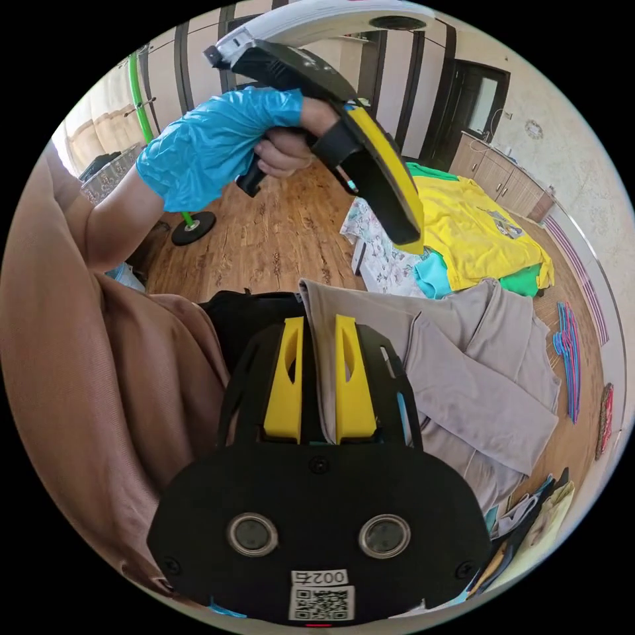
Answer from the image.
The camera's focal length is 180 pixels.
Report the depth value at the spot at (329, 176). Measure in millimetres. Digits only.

1889

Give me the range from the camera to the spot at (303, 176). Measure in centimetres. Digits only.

189.0

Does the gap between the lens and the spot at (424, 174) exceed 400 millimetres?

Yes

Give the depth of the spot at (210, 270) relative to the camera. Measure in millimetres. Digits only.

1262

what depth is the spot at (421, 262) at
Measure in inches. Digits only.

16.3

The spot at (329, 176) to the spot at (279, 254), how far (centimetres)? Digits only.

147.7

